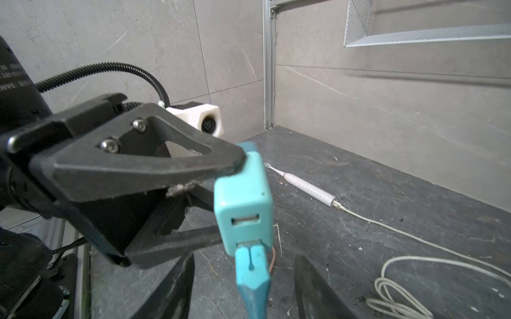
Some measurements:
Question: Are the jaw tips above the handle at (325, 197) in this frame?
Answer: No.

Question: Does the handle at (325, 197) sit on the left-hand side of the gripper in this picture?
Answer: No.

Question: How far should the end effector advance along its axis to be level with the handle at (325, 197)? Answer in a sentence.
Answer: Looking down the gripper's axis, the fingertips are behind the handle at (325, 197) by 26.3 cm.

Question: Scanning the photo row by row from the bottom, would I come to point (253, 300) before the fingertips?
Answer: Yes.

